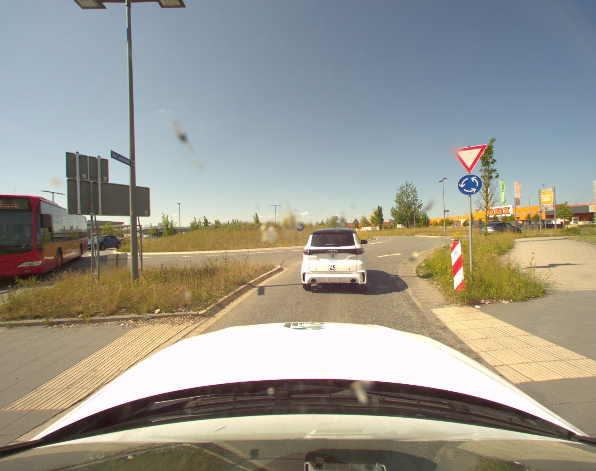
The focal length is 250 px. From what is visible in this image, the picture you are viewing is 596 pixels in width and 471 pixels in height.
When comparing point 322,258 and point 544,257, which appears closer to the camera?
point 322,258

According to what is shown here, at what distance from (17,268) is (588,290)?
49.8 feet

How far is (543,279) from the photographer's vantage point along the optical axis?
586 centimetres

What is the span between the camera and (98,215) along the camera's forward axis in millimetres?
6642

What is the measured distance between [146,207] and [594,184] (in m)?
77.2

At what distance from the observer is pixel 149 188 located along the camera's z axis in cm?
772

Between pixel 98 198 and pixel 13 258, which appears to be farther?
pixel 13 258

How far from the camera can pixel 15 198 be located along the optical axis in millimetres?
8272

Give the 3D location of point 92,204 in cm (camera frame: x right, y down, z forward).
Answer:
(-535, -81, 652)

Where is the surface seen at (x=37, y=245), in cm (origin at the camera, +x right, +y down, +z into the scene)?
(-856, 32, 828)

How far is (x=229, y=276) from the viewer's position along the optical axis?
619cm

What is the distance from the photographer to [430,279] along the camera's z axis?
259 inches

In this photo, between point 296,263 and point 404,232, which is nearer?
point 296,263

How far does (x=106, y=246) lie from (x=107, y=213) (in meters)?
25.6

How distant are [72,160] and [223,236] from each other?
14637 mm

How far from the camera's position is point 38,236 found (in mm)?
9182

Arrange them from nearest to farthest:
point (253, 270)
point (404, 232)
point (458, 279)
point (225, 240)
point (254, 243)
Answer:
point (458, 279)
point (253, 270)
point (254, 243)
point (225, 240)
point (404, 232)

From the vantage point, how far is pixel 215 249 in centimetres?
1653

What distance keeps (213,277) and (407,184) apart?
181 ft

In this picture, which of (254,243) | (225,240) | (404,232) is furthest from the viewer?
(404,232)

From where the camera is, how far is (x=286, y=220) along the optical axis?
1005 inches

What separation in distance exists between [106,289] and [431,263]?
8.48m

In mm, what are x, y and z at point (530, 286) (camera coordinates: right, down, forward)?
(4609, 988, 4867)
